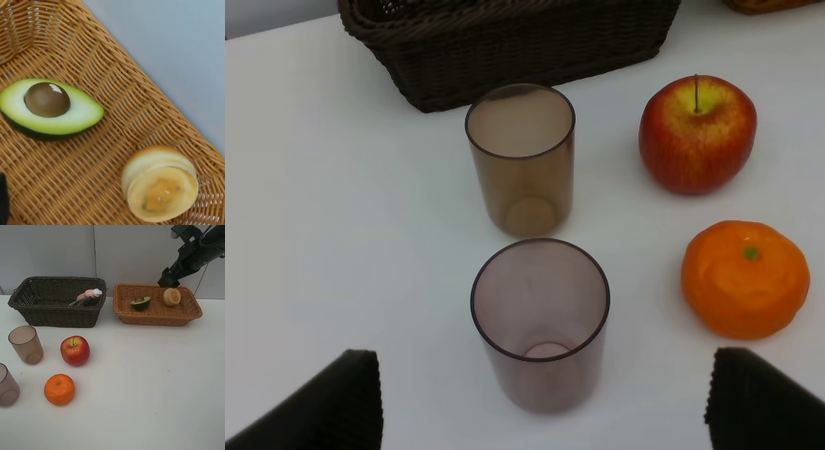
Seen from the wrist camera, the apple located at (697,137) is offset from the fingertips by 11.7 cm to the right.
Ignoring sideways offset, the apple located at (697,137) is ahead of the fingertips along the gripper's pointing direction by 29.5 cm.
